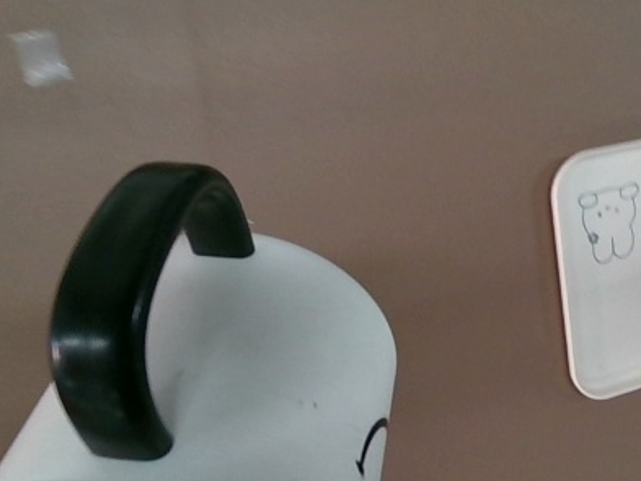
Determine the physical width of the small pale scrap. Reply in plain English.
For the small pale scrap, the width is 2.5 centimeters.

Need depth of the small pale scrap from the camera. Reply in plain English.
Seen from the camera, the small pale scrap lies at a depth of 39.5 centimeters.

